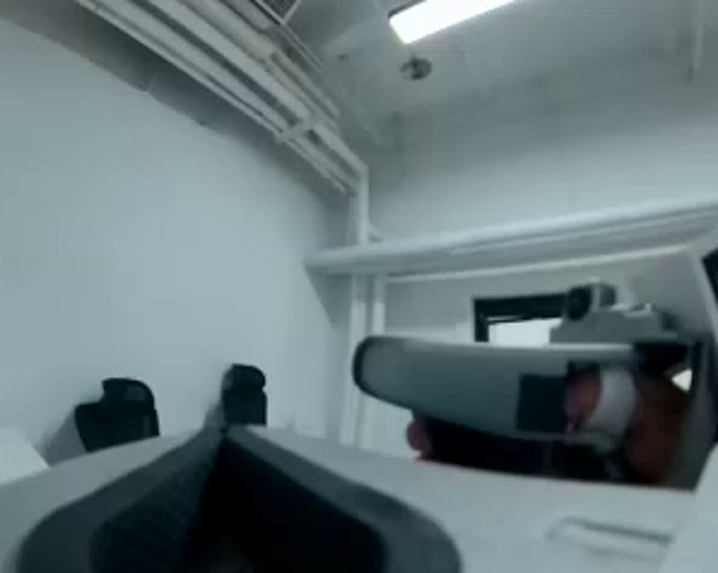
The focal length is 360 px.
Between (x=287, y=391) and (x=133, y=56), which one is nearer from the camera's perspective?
(x=133, y=56)

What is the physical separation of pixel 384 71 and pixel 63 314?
295.3 cm

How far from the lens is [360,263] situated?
9.835ft

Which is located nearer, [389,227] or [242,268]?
[242,268]

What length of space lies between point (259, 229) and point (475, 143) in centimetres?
199.6

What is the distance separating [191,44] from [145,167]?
78.4cm

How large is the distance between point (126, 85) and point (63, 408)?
6.313 feet

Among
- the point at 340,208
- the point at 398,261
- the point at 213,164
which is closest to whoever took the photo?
the point at 213,164

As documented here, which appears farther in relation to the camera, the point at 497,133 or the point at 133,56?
the point at 497,133

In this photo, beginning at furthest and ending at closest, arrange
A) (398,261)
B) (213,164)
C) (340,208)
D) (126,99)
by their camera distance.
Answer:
(340,208) → (398,261) → (213,164) → (126,99)

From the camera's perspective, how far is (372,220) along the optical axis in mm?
3431

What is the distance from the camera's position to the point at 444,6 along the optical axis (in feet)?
5.471

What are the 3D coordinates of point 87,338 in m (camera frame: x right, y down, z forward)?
(-1.296, 0.295, 1.444)

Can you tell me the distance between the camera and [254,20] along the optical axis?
5.578 feet

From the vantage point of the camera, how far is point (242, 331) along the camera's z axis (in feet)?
8.102

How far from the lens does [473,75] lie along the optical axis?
2862mm

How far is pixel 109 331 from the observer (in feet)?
5.108

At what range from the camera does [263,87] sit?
87.23 inches

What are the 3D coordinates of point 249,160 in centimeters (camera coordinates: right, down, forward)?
(-80.4, -99.5, 265.4)

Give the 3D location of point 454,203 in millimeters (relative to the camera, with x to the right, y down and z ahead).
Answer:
(805, -669, 3157)

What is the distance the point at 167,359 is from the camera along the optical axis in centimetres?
188.9

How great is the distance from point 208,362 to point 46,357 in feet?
3.435

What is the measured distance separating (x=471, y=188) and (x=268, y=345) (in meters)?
2.063
